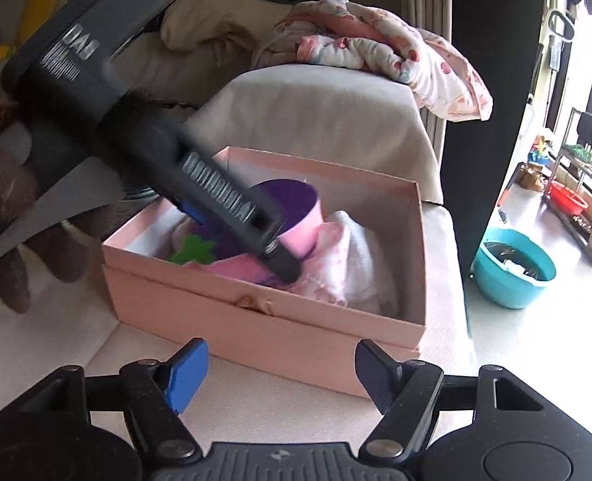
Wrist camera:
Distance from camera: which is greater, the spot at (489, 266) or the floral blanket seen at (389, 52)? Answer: The spot at (489, 266).
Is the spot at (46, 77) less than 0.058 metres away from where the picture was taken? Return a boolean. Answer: False
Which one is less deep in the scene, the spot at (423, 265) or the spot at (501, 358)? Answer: The spot at (423, 265).
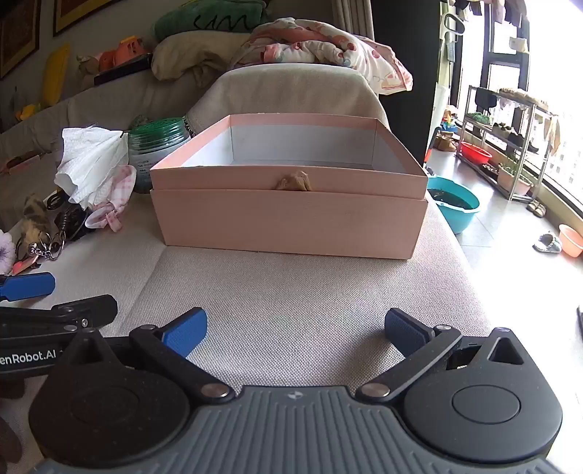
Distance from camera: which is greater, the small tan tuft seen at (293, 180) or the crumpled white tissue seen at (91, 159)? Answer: The crumpled white tissue.
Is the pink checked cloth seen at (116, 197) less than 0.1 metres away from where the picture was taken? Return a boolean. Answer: False
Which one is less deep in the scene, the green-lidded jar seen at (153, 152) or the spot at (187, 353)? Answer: The spot at (187, 353).
